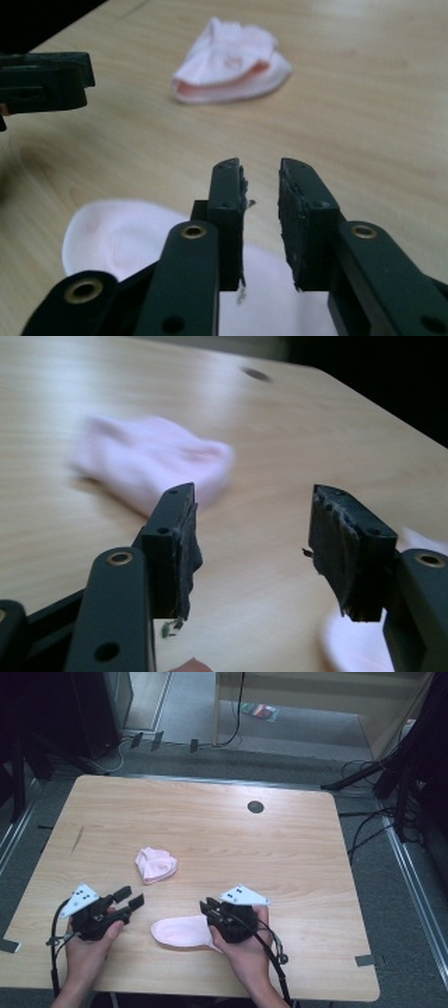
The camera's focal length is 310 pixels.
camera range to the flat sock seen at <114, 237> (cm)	19
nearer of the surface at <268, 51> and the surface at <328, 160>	surface at <328, 160>
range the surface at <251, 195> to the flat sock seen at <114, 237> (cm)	9
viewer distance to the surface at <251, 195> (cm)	19
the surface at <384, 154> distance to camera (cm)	18
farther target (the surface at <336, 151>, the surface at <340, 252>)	surface at <336, 151>
